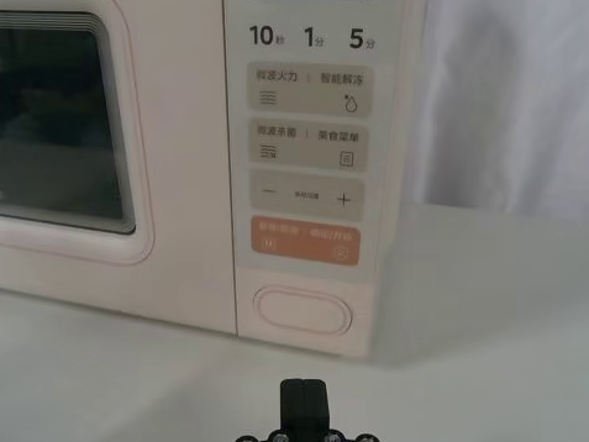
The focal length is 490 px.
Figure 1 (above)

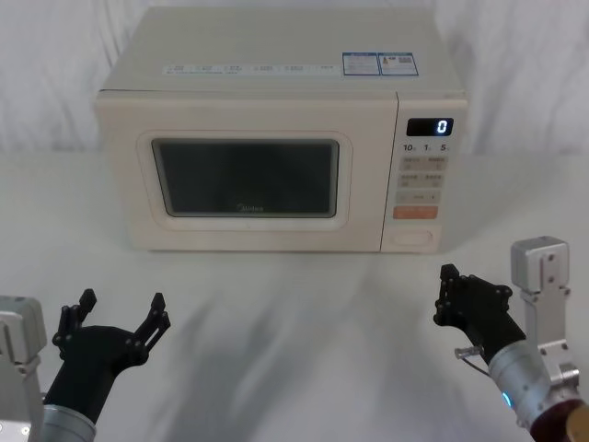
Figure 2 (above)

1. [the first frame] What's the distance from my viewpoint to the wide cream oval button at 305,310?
The camera is 27.9 cm from the wide cream oval button at 305,310.
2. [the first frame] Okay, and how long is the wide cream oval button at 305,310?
close to 5.7 cm
